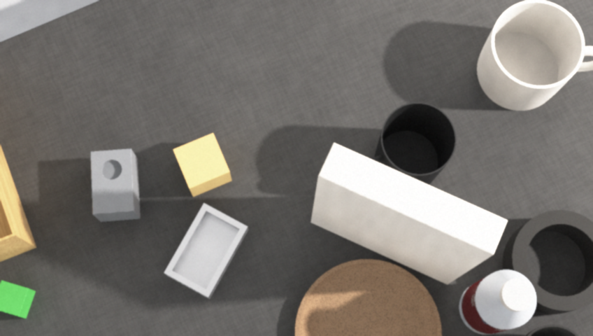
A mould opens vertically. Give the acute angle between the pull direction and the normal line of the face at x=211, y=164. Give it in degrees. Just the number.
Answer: 0
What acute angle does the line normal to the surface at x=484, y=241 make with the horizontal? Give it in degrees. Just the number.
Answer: 90
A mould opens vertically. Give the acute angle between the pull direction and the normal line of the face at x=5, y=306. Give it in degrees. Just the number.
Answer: 0
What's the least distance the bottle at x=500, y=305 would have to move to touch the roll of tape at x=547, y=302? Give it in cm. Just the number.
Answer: 0.5
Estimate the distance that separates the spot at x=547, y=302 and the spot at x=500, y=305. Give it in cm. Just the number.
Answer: 10.8
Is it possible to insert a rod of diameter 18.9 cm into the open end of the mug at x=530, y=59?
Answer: no
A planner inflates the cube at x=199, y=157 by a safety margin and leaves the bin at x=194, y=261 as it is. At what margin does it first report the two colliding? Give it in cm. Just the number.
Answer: 1.5
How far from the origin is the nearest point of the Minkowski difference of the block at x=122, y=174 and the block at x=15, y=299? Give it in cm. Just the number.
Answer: 10.1
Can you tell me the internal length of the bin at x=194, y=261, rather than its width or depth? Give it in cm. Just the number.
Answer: 7.4
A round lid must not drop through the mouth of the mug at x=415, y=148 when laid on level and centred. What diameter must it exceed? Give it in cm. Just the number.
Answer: 7.4
